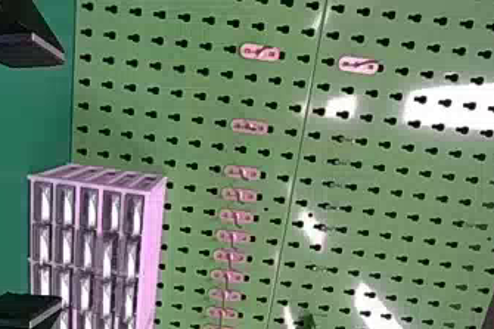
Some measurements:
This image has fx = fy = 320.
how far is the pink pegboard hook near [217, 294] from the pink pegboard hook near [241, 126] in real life 399 mm.
